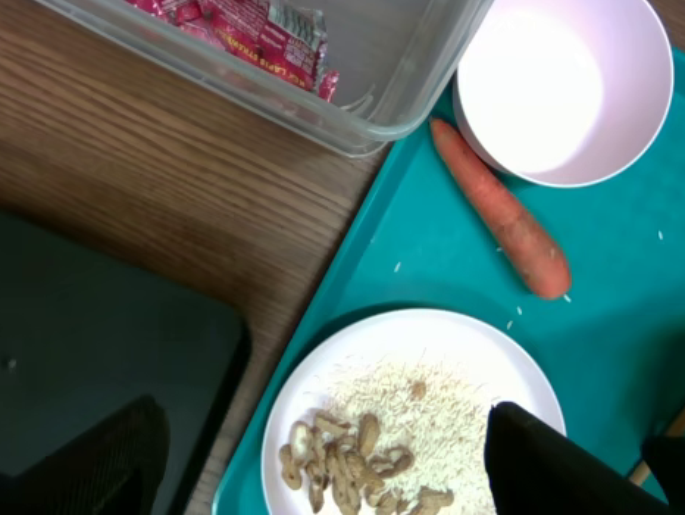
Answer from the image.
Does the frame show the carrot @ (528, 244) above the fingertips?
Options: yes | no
yes
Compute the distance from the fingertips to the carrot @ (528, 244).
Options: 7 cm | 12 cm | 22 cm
22 cm
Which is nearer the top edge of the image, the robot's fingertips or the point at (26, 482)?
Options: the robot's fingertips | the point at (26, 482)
the robot's fingertips
